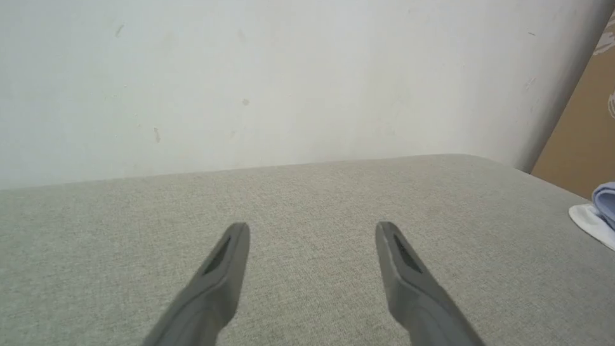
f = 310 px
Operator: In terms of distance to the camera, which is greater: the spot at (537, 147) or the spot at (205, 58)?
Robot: spot at (537, 147)
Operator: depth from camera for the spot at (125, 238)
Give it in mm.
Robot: 226
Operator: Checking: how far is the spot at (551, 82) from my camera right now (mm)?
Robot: 836
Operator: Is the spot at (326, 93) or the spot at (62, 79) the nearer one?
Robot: spot at (62, 79)
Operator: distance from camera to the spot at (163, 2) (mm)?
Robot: 373
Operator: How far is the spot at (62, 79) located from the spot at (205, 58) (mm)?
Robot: 161
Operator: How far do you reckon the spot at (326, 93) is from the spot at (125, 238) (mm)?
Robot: 389
